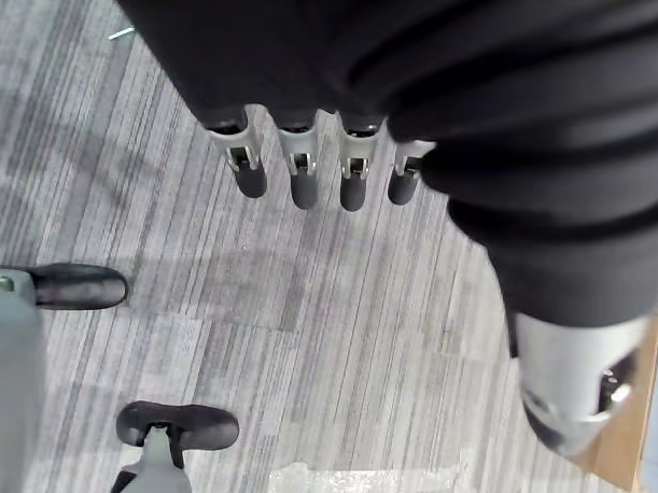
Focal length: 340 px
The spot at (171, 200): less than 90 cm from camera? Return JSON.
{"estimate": true}

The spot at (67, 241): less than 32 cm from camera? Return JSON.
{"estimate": false}

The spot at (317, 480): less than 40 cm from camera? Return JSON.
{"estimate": false}

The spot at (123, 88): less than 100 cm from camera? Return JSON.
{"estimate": true}

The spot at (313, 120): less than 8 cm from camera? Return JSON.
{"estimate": false}

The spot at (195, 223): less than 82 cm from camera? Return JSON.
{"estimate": true}

